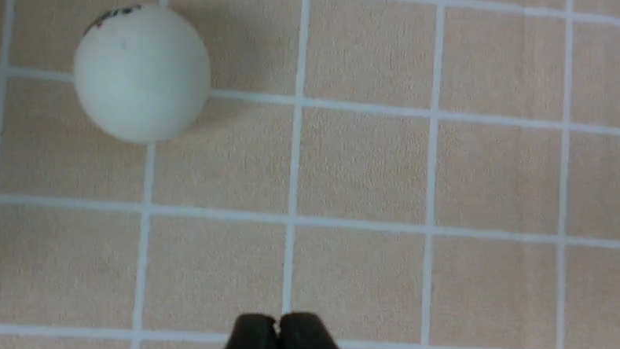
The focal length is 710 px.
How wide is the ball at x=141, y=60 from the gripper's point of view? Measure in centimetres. 3.8 cm
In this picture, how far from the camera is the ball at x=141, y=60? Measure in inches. 7.6 in
